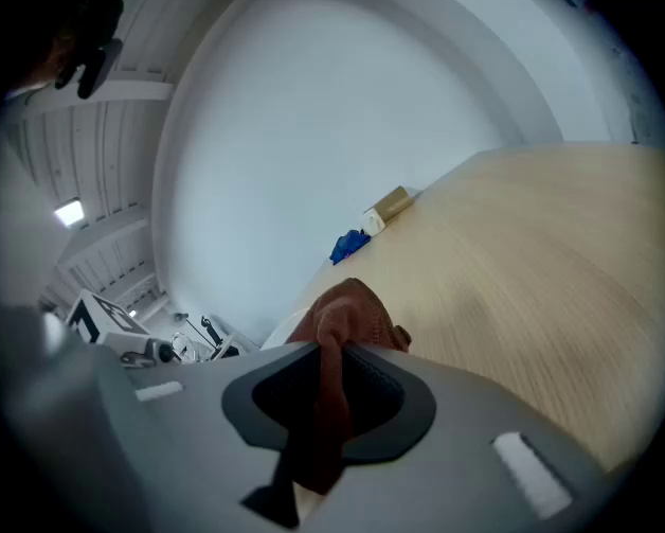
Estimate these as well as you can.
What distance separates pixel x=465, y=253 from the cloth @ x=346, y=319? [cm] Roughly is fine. It's about 20 centimeters.
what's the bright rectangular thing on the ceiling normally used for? it's a light, used to light up the room.
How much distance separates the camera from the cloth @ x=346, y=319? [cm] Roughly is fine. Around 11 centimeters.
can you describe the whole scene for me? a grey gripper with dark pads is pinching a reddish-brown piece of fabric over a light wooden table. farther along the table there's a crumpled blue item next to a white item and a tan box, with a plain pale wall behind. off to the left there's some equipment with a black and white marker, under a white beamed ceiling with lights.
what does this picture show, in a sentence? it's a wide, fisheye-style view from a gripper holding a reddish-brown cloth-like item by a wooden table, with a few small things farther back.
